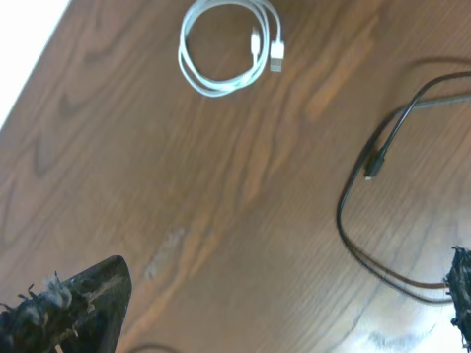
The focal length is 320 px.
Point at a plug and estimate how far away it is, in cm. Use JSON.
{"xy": [277, 46], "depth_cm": 33.4}
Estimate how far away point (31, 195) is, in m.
0.44
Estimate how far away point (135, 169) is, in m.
0.39
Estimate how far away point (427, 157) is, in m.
0.30
